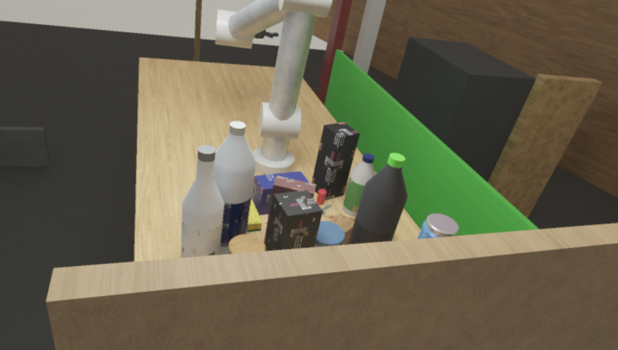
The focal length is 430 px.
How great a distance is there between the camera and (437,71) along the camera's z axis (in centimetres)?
240.6

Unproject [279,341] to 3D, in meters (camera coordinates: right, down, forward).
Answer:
(-0.017, 0.096, 0.250)

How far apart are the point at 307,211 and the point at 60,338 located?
0.617 m

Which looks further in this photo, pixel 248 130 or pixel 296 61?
pixel 248 130

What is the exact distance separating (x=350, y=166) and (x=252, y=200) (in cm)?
28.5

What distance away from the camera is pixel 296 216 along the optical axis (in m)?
0.791

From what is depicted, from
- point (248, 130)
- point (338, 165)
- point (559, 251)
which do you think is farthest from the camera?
point (248, 130)

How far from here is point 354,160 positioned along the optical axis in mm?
1454

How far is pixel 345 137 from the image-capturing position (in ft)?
3.685

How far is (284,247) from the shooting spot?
2.704 ft

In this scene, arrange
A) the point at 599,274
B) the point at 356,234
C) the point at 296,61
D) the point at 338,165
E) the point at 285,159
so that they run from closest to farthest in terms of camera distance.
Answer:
the point at 599,274, the point at 356,234, the point at 296,61, the point at 338,165, the point at 285,159

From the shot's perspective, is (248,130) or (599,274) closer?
(599,274)

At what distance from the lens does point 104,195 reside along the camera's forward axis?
2.340m

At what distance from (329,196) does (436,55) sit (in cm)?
154.4

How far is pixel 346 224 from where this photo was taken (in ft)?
3.455

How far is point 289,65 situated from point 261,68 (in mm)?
1016

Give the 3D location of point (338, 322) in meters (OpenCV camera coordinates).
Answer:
(0.018, 0.088, 0.257)

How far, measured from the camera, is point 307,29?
3.376 ft

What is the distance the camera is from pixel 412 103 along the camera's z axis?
8.648 feet

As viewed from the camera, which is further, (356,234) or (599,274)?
(356,234)

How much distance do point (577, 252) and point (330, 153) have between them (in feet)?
2.871

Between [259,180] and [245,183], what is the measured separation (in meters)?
0.236

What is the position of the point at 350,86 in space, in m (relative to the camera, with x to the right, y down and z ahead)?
(0.196, -0.415, 2.027)
